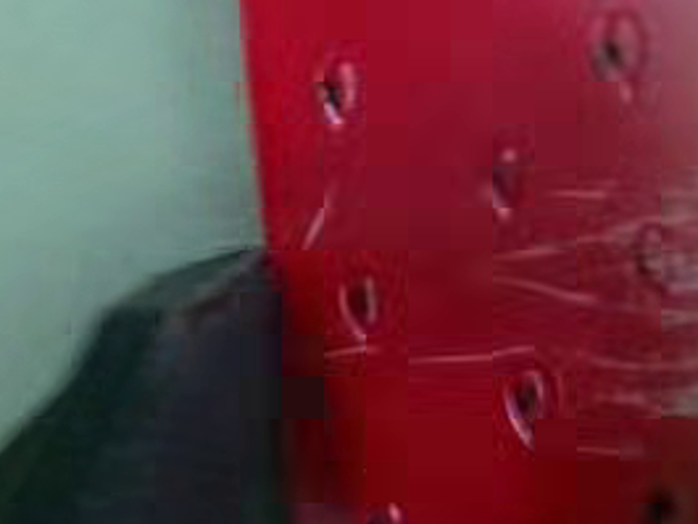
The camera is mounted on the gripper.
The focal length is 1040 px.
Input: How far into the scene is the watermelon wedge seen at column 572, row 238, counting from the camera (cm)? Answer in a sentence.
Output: I'd estimate 8.2 cm.
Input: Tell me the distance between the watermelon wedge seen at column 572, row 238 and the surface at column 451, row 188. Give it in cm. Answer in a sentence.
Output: They're about 1.2 cm apart.
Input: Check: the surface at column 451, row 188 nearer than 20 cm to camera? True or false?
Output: true
